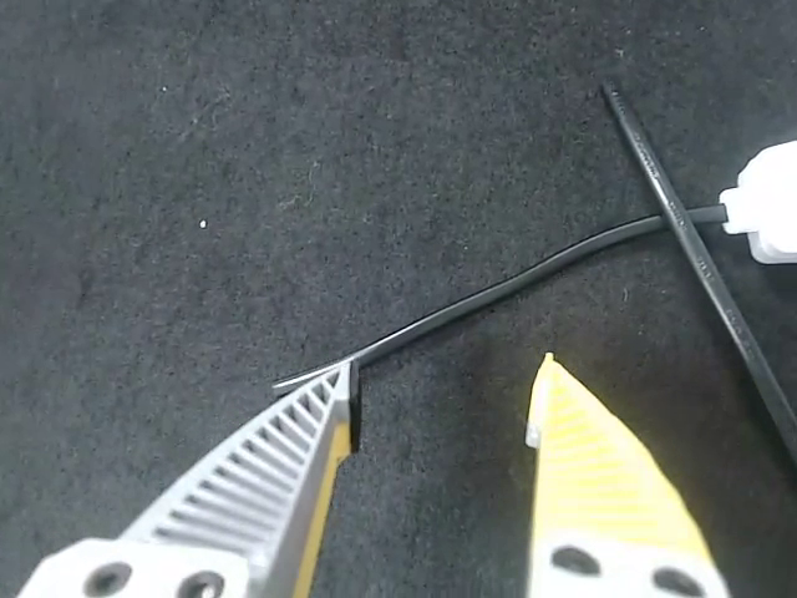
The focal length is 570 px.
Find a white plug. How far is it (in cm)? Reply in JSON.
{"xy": [762, 206], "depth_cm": 14.1}
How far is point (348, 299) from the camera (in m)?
0.167
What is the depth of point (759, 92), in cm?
16.1
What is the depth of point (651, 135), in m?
0.164
